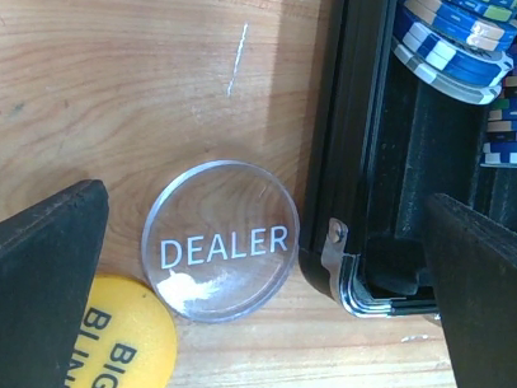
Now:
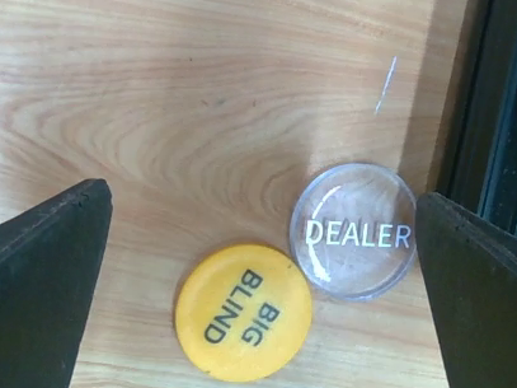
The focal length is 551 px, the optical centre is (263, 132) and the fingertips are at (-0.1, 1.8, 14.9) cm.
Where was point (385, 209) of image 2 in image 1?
[253, 210]
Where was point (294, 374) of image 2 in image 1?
out of view
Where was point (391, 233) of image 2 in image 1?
[265, 237]
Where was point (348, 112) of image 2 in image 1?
[193, 99]
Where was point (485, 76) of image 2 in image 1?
[354, 38]
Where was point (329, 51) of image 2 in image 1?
[159, 24]
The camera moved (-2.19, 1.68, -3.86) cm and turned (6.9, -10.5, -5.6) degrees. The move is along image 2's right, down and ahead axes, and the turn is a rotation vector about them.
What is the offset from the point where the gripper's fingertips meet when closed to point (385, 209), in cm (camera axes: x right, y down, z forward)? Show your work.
Same point in image 1: (253, 210)
Lens distortion: small
With the camera's turn undone = (253, 210) rotated by (-6.9, 10.5, 5.6) degrees = (345, 284)
Parallax in y = 284 − 209 = 75 px
Pixels from centre = 284 − 132 = 152 px
Depth = (focal length × move down − pixels from centre × move ahead) / parallax = (551 × 1.68 − 152 × (-3.86)) / 75 = (925.68 − (-586.72)) / 75 = 1512.4 / 75 = 20.2 cm
Right of the camera = (x − centre x) × depth / focal length = (385 − 263) × 20.2 / 551 = 4.5 cm
Down from the camera = (y − centre y) × depth / focal length = (209 − 132) × 20.2 / 551 = 2.8 cm
From the fingertips = (right, down, depth) − fingertips = (4.5, 2.8, 20.2) − (-0.1, 1.8, 14.9) = (4.6, 1.0, 5.3) cm
Between the fingers? no
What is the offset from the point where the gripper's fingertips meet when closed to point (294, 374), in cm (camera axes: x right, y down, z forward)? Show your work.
Same point in image 1: out of view, so can't triangulate
Depth ≈ 20.1 cm
Right of the camera = (x − centre x) × depth / focal length = (294 − 263) × 20.1 / 551 = 1.1 cm
Down from the camera = (y − centre y) × depth / focal length = (374 − 132) × 20.1 / 551 = 8.8 cm
From the fingertips = (right, down, depth) − fingertips = (1.1, 8.8, 20.1) − (-0.1, 1.8, 14.9) = (1.2, 7.0, 5.2) cm
Between the fingers? no
